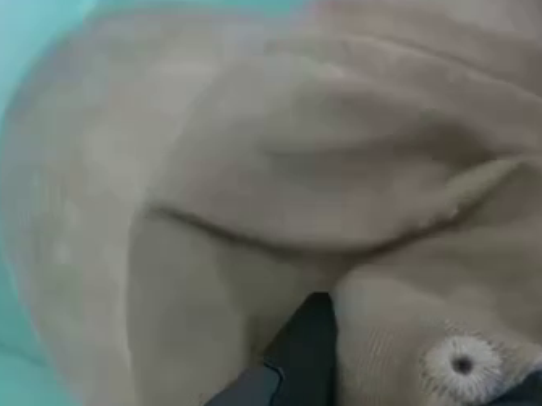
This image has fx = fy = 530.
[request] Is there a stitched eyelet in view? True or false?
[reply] True
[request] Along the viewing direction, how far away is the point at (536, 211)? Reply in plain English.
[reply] The picture puts the point at (536, 211) at a depth of 12.4 centimeters.
